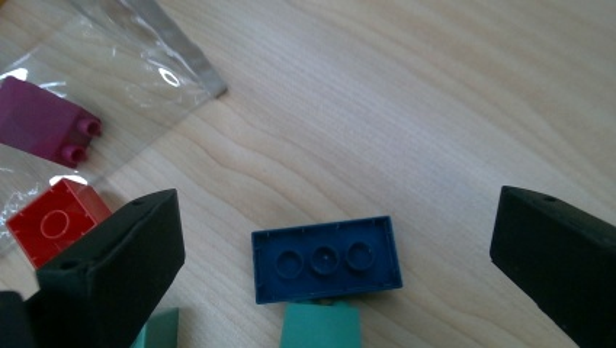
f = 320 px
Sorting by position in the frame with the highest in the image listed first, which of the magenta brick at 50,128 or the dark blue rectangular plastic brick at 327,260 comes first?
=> the magenta brick
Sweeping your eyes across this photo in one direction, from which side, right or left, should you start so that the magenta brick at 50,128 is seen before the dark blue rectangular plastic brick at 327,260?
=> left
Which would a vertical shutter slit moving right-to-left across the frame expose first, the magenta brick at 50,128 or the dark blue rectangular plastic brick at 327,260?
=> the dark blue rectangular plastic brick
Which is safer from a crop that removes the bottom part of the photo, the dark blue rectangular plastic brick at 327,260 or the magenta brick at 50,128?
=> the magenta brick
